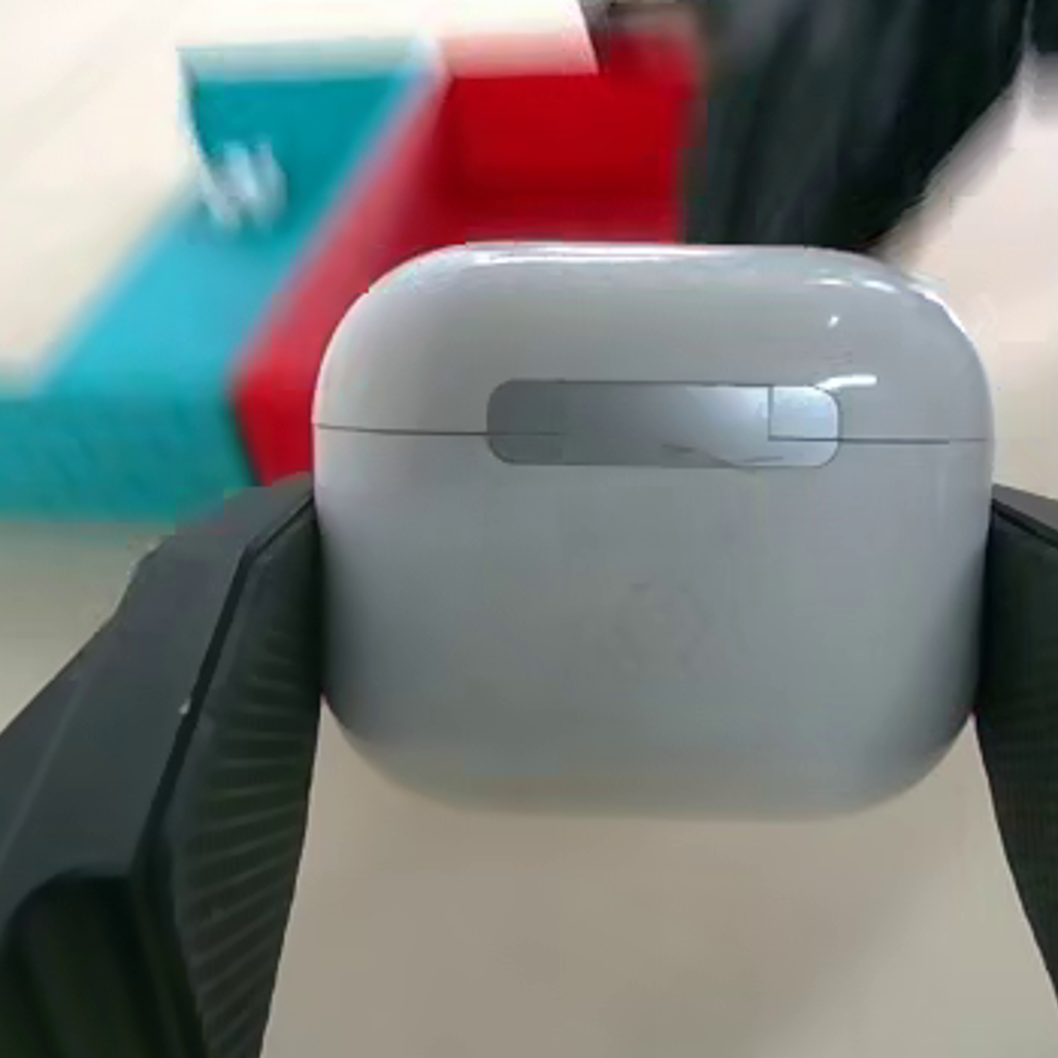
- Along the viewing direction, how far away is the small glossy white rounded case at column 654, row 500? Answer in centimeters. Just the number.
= 8.7
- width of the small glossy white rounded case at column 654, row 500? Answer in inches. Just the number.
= 2.0
